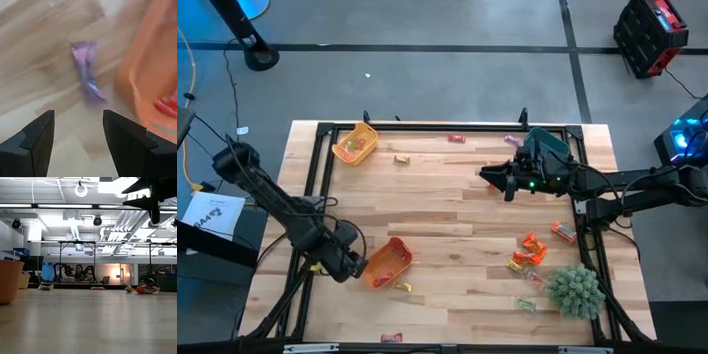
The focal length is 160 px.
The jaws are nearer to one of the orange tray @ (163, 59) and the purple wrapped candy @ (86, 73), namely the purple wrapped candy.
